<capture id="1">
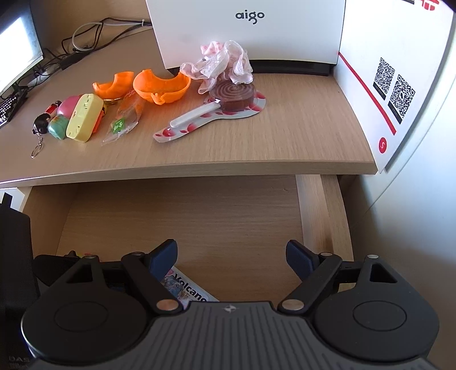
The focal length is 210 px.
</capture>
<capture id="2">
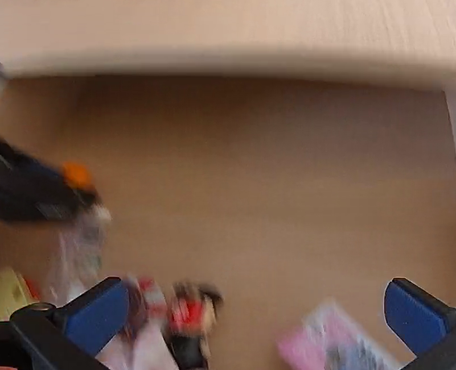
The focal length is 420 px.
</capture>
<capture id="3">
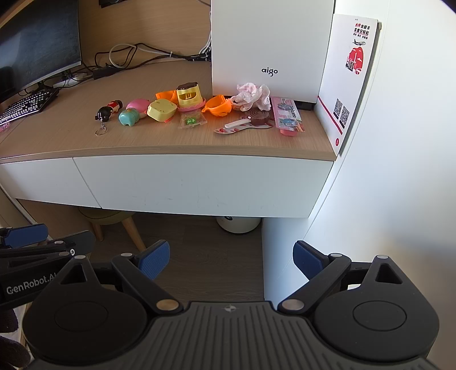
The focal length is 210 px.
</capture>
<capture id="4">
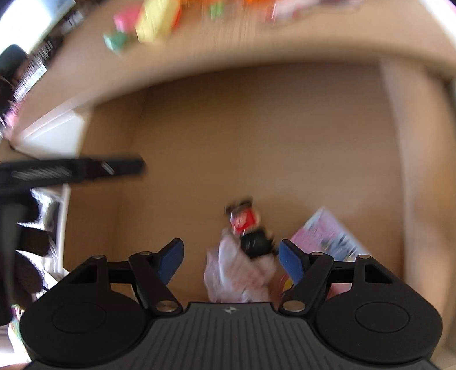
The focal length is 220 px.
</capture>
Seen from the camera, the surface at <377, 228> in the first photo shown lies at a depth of 15.6 centimetres.
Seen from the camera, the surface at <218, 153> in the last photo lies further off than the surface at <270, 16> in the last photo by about 13.5 centimetres.
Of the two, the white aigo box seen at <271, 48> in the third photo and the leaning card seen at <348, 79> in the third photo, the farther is the white aigo box.
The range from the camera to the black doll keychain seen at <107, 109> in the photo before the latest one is 35.5 centimetres.
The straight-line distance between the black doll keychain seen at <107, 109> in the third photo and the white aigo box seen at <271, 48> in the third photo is 33.7 centimetres.
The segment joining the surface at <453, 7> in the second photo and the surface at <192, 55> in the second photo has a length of 19.2 centimetres.
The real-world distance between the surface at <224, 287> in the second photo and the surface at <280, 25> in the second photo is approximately 18.7 centimetres.
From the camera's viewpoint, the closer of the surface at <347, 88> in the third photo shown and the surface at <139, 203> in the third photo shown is the surface at <347, 88> in the third photo shown.
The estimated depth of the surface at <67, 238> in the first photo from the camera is 28.1 centimetres.
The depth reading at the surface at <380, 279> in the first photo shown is 7.0 centimetres.
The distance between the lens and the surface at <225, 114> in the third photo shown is 35.2 centimetres.
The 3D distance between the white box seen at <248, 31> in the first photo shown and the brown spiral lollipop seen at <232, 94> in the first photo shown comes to 8.4 centimetres.
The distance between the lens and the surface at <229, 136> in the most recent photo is 27.5 centimetres.
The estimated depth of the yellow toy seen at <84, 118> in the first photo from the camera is 18.3 centimetres.
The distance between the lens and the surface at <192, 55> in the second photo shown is 27.1 centimetres.
